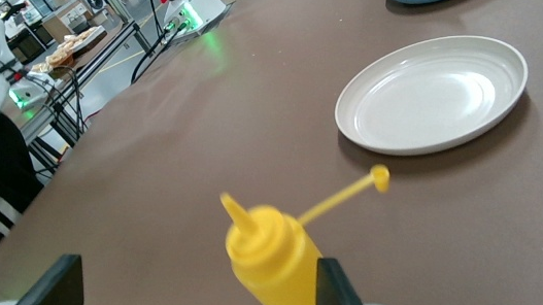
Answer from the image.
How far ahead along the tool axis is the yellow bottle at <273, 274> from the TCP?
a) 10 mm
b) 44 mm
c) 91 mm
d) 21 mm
b
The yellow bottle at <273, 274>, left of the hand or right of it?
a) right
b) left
a
